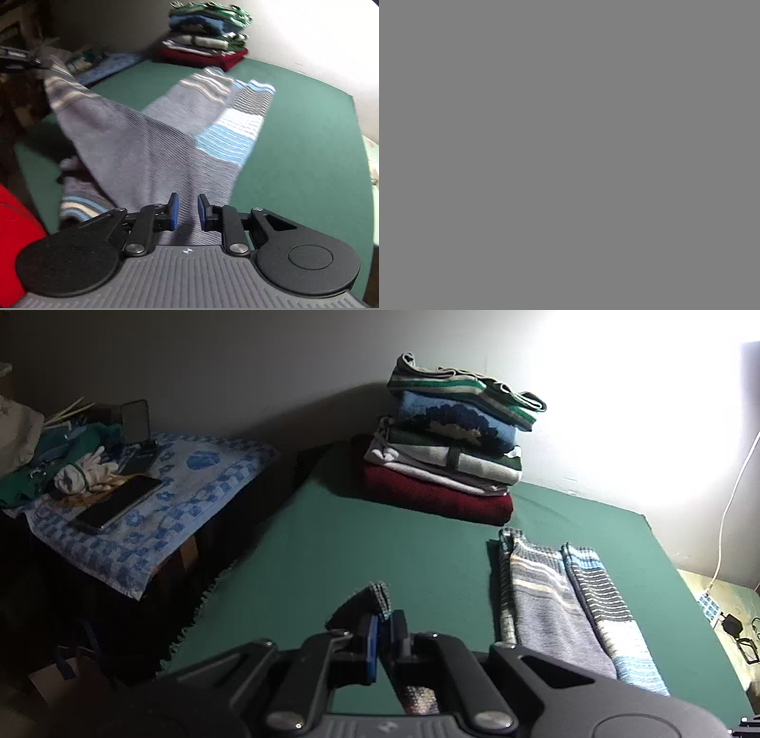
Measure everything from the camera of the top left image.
depth of the grey knit sweater at 166,142
Use centimetres. Roughly is fine.

about 23 centimeters

Which is at a greater distance from the camera, the surface at 236,67 or the green table at 308,142?

the surface at 236,67

Farther one, the surface at 304,247 or the surface at 220,144?

the surface at 220,144

Please give distance of the green table at 308,142 from the grey knit sweater at 166,142. Use centimetres. Roughly is fine.

about 25 centimeters

